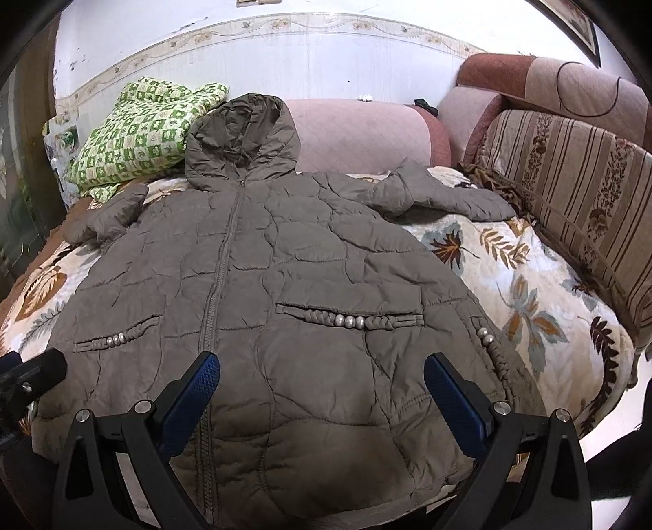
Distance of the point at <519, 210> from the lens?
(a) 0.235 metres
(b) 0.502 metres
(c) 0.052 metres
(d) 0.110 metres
(b)
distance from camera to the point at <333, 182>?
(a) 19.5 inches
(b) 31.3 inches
(a)
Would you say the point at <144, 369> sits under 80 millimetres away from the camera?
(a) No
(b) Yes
(a)
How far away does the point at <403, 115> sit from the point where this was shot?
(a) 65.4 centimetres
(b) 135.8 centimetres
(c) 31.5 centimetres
(a)
